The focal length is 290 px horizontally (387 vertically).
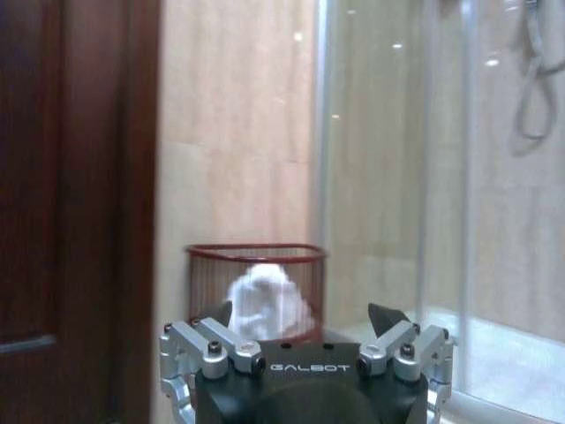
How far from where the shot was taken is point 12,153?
647 mm

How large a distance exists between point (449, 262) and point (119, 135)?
88.5 centimetres

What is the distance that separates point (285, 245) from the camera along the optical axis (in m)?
0.932

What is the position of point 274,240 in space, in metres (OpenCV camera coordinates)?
(-0.051, 0.065, 0.931)

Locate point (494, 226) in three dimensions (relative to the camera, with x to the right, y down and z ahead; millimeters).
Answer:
(934, 44, 1306)

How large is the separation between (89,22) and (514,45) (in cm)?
163.3

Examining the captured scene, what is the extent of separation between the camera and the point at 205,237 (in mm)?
801

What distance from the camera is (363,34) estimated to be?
89.6 cm

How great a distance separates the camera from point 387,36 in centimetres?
82.6

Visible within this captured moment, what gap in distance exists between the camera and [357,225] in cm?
88.7

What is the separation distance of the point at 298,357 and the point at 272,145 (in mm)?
829

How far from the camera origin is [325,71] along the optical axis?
1007 millimetres

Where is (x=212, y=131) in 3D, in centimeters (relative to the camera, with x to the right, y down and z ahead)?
(-22.2, -17.7, 81.3)

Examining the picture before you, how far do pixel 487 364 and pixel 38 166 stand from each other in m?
1.460

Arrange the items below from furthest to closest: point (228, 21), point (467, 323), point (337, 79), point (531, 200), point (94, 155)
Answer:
point (531, 200) > point (337, 79) > point (228, 21) > point (94, 155) > point (467, 323)

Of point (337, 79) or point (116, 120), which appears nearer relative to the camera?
point (116, 120)

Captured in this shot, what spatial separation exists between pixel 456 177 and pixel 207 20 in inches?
28.81

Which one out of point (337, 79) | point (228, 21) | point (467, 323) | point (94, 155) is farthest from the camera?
point (337, 79)

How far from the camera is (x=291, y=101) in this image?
0.975 m

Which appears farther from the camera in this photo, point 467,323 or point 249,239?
point 249,239

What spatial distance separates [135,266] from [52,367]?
0.279m

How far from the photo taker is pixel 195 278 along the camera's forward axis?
76.9cm

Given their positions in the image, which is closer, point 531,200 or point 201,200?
point 201,200
